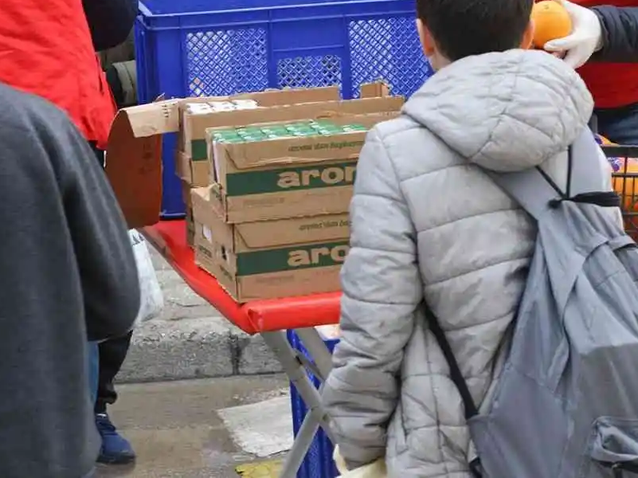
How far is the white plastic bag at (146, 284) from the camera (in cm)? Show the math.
Edges: (133, 228), (139, 326)
True span ~ 21.4 cm
Span in pixels = sqrt((139 - 133)**2 + (326 - 228)**2) = 98 px
Focal length ~ 1650 px
Distance = focal length * true span / span in pixels = 1650 * 21.4 / 98 = 360.3 cm
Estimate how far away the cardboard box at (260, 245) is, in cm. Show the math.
Edges: (192, 216), (348, 247)
True span ~ 28.1 cm
Span in pixels = sqrt((348 - 192)**2 + (247 - 216)**2) = 159 px
Distance = focal length * true span / span in pixels = 1650 * 28.1 / 159 = 291.6 cm
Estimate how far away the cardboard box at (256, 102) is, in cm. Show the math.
Edges: (177, 140), (338, 88)
True span ~ 32.4 cm
Span in pixels = sqrt((338 - 177)**2 + (140 - 88)**2) = 169 px
Distance = focal length * true span / span in pixels = 1650 * 32.4 / 169 = 316.3 cm
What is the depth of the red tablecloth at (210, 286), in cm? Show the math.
Edges: (145, 234), (338, 322)
True span ~ 37.2 cm
Span in pixels = sqrt((338 - 145)**2 + (322 - 234)**2) = 212 px
Distance = focal length * true span / span in pixels = 1650 * 37.2 / 212 = 289.5 cm
